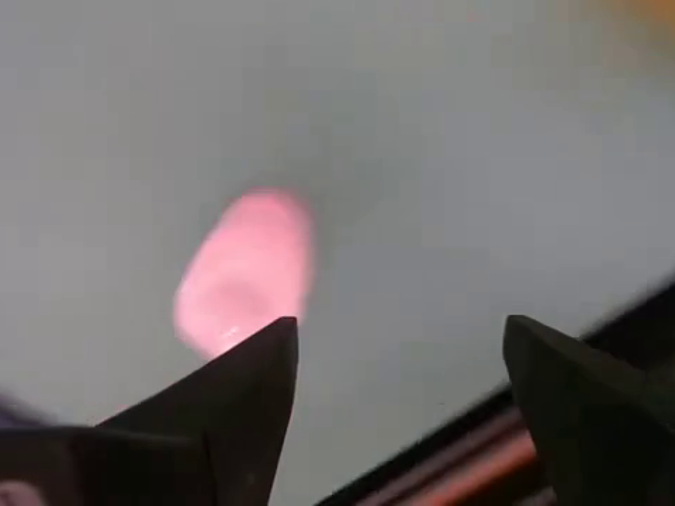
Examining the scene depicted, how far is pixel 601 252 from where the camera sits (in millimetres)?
197

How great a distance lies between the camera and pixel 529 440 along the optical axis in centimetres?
22.1

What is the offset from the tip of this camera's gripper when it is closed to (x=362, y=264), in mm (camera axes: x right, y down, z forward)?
(-5, -14, 82)

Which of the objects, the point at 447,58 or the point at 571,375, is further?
the point at 447,58

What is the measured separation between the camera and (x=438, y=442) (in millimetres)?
230

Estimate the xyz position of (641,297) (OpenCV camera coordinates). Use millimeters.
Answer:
(145, 21, 208)

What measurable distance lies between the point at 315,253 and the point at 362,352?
5.4cm

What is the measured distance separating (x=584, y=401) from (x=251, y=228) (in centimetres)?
13.5

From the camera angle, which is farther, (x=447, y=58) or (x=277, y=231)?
(x=277, y=231)

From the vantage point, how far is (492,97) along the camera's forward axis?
0.167 metres

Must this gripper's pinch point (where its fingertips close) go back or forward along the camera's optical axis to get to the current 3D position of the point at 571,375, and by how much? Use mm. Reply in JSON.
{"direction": "back", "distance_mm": 33}

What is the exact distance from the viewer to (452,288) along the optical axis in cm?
19.8

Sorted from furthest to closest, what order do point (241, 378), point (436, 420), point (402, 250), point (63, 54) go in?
point (436, 420) > point (402, 250) > point (63, 54) > point (241, 378)

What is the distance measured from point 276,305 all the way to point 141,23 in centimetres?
11.3

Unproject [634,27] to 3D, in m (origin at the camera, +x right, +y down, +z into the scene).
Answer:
(0.109, -0.083, 0.160)

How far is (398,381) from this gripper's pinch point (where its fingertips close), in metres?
0.117

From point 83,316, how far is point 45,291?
1.7 centimetres

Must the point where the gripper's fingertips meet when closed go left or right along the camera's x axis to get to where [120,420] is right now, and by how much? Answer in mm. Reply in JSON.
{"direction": "left", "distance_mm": 44}

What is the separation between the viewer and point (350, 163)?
0.568 ft

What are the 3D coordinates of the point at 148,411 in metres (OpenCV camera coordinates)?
(-0.026, 0.021, 0.062)

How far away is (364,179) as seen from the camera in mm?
176

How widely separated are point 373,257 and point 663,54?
13.5 centimetres

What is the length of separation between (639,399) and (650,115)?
0.518ft

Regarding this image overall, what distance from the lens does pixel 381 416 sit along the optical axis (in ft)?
0.735

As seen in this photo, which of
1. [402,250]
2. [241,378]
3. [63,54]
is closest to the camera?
[241,378]

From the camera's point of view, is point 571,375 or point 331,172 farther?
point 331,172

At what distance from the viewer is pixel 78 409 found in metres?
0.208
